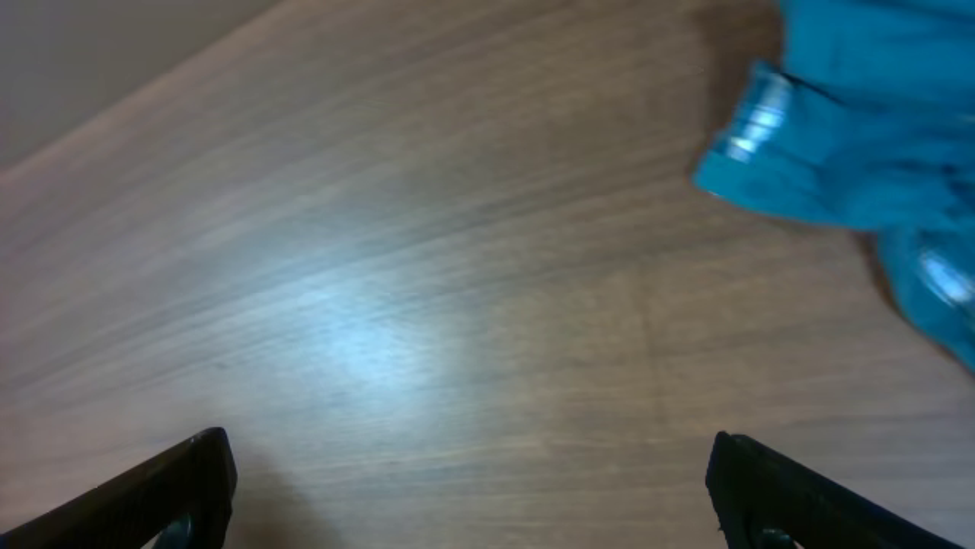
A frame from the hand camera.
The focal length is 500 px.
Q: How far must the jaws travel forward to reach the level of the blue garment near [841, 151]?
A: 17.3 cm from the fingertips.
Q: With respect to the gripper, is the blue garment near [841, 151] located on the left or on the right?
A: Right, that's it.
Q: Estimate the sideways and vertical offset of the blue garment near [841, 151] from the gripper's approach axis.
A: Shift 17.6 cm to the right and 2.6 cm up.
